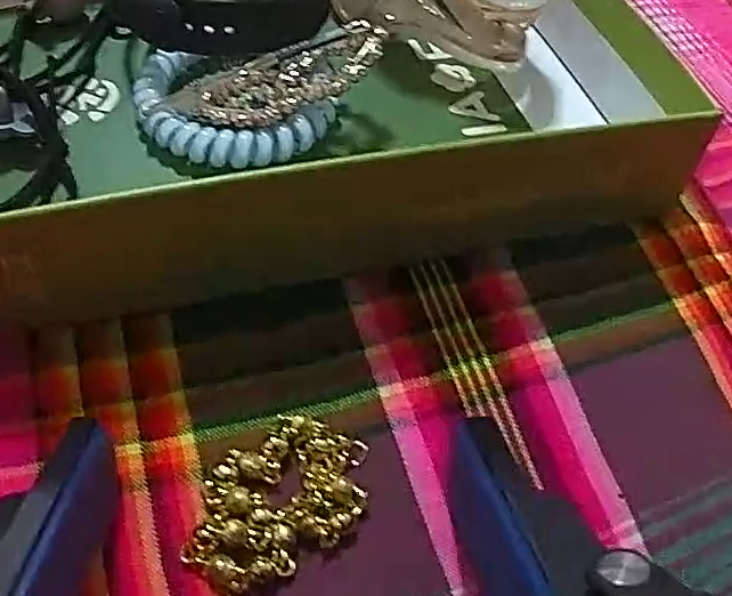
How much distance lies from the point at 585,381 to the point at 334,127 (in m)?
0.089

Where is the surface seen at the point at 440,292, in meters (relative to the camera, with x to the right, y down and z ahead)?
(0.016, -0.001, 0.151)

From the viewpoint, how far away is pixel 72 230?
113mm

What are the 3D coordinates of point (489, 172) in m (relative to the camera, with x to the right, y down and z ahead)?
(0.025, -0.024, 0.135)

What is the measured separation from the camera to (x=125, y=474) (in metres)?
0.120

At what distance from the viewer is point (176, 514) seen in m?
0.118

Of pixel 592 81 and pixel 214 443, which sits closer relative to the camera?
pixel 214 443

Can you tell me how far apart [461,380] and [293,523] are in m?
0.044

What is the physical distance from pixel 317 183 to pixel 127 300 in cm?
4.5

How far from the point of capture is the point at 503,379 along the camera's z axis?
0.140 m

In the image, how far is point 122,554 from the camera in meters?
0.112

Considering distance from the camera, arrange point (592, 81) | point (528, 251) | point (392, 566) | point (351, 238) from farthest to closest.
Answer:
point (592, 81) → point (528, 251) → point (351, 238) → point (392, 566)

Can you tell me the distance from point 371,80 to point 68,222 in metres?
0.105

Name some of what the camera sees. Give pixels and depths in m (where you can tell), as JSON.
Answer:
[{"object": "green cardboard box", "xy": [249, 238], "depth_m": 0.129}, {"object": "pale blue spiral tie", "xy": [226, 135]}, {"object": "gold bead chain", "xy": [283, 506]}]

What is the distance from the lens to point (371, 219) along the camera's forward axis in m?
0.135

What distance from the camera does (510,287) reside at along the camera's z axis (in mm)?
154

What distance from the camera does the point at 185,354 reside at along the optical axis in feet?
0.445

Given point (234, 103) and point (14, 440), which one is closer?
point (14, 440)
